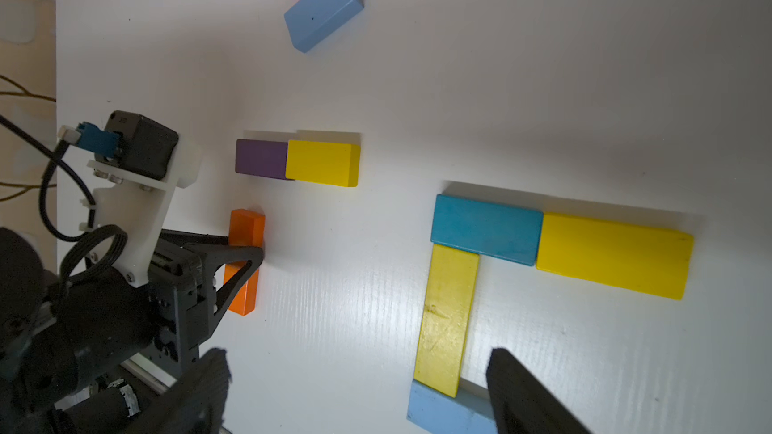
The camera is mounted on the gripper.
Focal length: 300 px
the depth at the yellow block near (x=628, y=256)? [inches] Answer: ~5.9 in
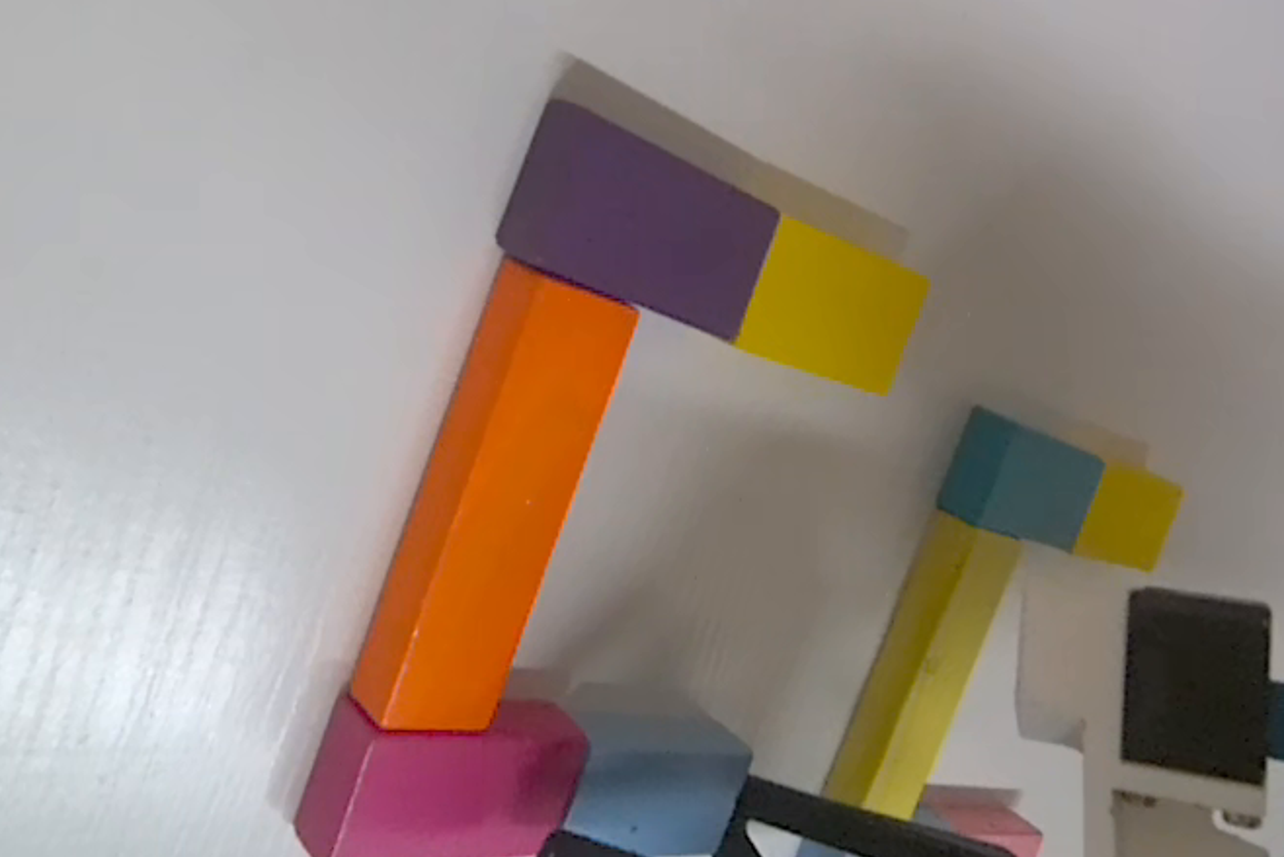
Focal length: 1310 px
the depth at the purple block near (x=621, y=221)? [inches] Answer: ~10.0 in
